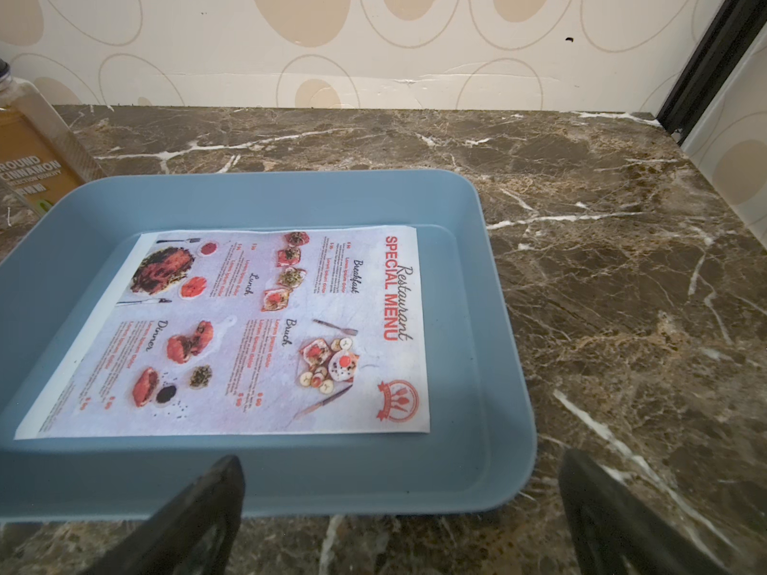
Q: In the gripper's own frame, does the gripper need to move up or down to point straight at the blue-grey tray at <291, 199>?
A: It's up.
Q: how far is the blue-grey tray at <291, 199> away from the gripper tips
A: Distance is 191 millimetres.
